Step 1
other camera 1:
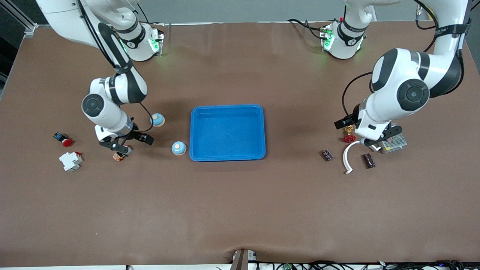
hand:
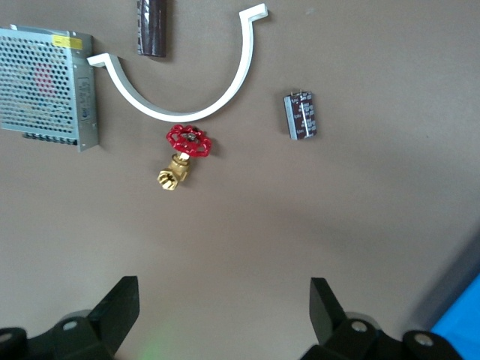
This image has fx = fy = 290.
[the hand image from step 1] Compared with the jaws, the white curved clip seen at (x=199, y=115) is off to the left.
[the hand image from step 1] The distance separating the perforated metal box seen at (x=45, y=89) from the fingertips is 12.2 in.
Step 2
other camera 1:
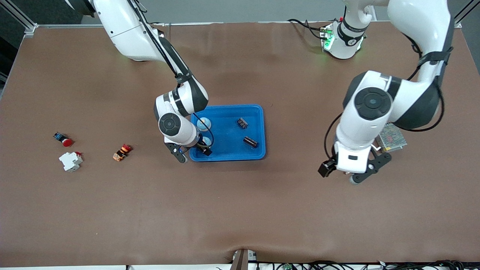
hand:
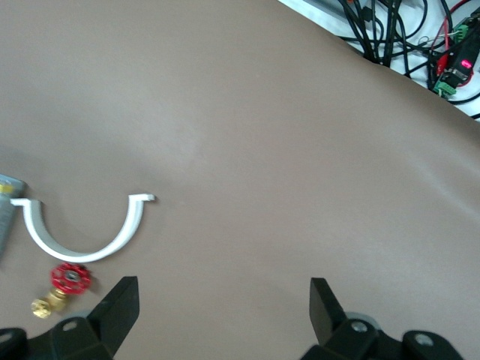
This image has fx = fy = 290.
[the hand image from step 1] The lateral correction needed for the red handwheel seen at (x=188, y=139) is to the left.
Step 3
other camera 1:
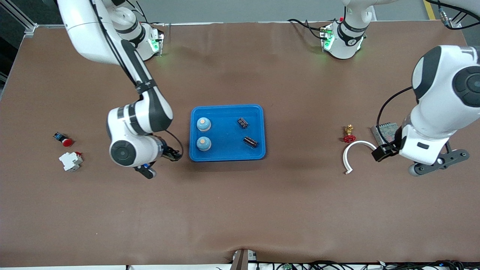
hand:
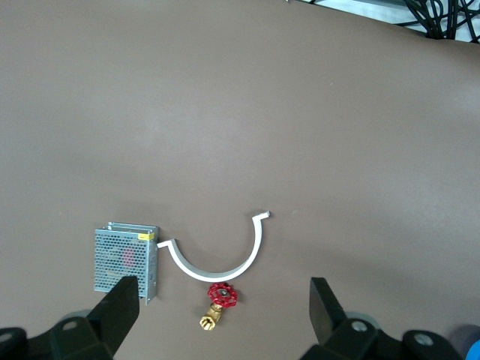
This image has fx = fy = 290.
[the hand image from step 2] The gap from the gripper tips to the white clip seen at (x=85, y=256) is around 12.7 in.
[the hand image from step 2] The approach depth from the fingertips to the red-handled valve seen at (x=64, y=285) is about 8.2 in.
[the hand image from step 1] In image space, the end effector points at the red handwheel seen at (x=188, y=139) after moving up.
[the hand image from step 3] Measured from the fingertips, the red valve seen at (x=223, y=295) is 13.2 in away.
